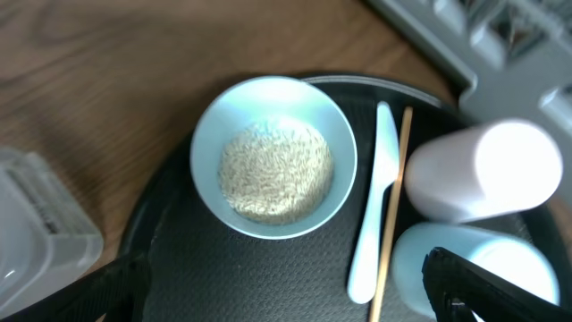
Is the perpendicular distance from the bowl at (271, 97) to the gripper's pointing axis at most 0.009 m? Nope
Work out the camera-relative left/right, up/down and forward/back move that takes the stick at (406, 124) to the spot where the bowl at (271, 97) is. 0.122 m to the left, then 0.019 m up, then 0.028 m back
